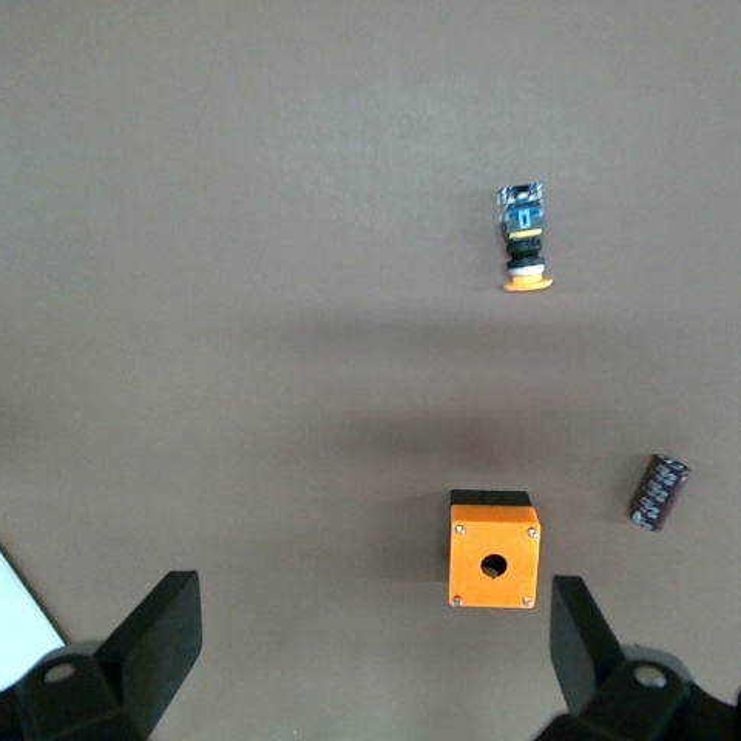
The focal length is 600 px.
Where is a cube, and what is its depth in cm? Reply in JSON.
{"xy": [491, 550], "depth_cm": 48.7}
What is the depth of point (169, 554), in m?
0.565
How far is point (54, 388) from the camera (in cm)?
52.8
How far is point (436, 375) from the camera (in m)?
0.517
